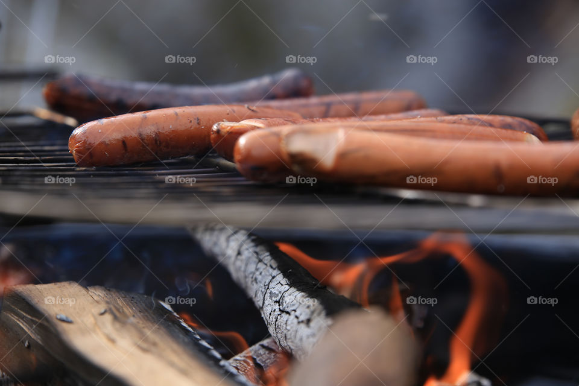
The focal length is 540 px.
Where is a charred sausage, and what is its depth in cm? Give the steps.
Pixel: (163, 95)
Edge pixels: (45, 99), (311, 86)
Apparent span = √((311 - 45)² + (99 - 86)²) = 266 px
Physical span ≈ 14.0 cm
Distance = focal length × physical span / apparent span = 540 × 14.0 / 266 = 28.4 cm
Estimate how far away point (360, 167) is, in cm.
15.2
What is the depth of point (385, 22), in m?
0.395
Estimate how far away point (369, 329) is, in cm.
15.4
